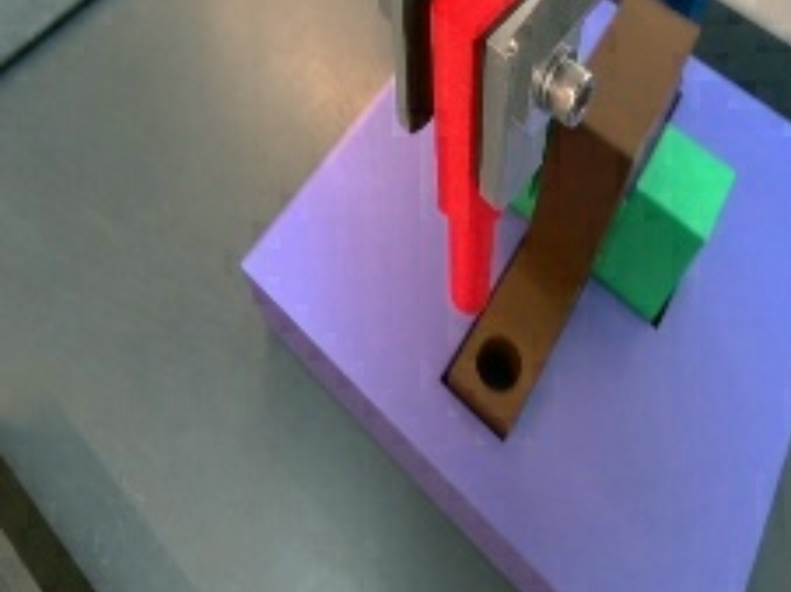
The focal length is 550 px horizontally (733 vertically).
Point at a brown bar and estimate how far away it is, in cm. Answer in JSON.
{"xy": [589, 169], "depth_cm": 20.0}
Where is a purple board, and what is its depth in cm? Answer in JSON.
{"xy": [631, 499], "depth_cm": 22.0}
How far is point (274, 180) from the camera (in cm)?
33.4
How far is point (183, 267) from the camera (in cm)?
31.0
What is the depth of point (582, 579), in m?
0.21
